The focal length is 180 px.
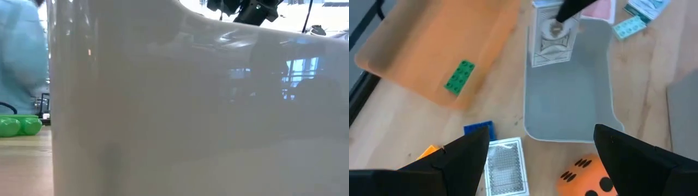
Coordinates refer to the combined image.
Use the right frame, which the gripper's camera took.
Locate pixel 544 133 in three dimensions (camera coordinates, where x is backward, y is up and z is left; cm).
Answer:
(-30.8, -5.8, -3.5)

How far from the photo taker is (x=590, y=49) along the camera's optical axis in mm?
339

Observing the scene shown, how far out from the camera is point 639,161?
7.0 centimetres

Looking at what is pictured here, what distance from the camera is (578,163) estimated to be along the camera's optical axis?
0.27 metres

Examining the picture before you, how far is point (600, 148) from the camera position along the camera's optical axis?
3.91 inches

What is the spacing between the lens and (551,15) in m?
0.22

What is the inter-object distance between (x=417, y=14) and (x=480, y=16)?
0.403ft

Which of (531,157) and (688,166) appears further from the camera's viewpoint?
(531,157)

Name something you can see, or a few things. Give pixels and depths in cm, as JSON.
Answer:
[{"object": "white card", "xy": [506, 166], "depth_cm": 28.0}, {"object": "orange die", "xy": [589, 177], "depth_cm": 22.1}]

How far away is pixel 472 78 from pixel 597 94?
0.712ft

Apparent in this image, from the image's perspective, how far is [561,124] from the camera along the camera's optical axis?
0.31 m

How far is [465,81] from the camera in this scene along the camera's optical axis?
314 mm

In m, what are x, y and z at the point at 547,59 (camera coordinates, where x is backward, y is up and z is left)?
(-0.275, 0.063, -0.035)

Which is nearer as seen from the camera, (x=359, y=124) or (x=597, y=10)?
(x=359, y=124)

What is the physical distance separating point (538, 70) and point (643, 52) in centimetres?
21.8

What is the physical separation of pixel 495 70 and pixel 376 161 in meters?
0.26

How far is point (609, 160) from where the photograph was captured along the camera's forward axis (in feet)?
0.30

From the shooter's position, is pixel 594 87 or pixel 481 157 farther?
pixel 594 87
